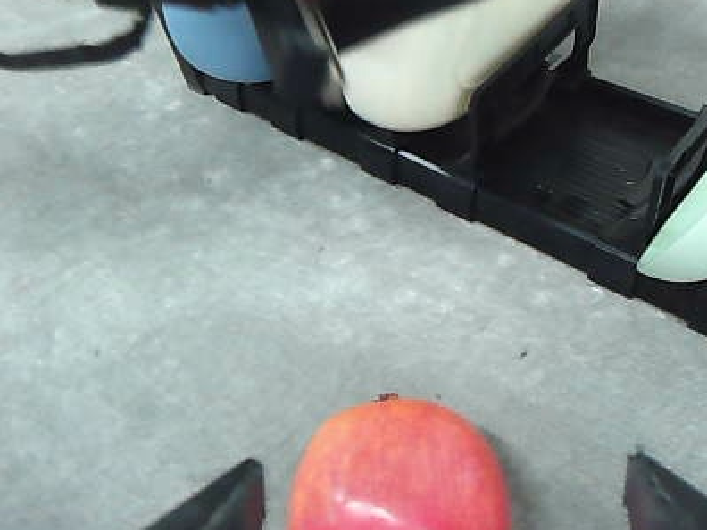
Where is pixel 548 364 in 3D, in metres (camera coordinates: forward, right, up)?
(0.348, 0.086, -0.044)

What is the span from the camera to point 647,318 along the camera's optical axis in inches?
13.90

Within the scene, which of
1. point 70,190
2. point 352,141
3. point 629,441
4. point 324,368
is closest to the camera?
point 629,441

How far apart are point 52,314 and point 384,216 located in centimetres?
17.3

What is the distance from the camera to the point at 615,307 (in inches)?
14.18

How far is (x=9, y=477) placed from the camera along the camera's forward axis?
14.38 inches

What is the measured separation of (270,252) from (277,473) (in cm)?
12.6

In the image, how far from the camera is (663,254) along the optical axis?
276 millimetres

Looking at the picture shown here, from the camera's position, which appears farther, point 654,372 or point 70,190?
point 70,190

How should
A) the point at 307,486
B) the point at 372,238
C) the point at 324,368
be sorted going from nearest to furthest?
the point at 307,486 < the point at 324,368 < the point at 372,238

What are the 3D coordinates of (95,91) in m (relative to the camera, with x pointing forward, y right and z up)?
(0.544, -0.163, 0.110)

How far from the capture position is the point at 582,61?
1.407ft

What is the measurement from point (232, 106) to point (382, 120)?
0.171m

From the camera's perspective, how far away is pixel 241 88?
1.596 feet

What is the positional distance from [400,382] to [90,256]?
0.624ft

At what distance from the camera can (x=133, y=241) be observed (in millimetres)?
447

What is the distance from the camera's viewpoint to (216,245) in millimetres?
433

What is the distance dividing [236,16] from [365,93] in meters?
0.087

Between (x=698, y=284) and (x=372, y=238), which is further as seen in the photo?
(x=372, y=238)

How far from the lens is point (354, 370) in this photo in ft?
1.201

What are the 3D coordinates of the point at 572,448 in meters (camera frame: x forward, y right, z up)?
(0.320, 0.089, -0.075)

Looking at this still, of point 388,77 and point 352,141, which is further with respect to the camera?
point 352,141

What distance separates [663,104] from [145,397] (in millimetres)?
296
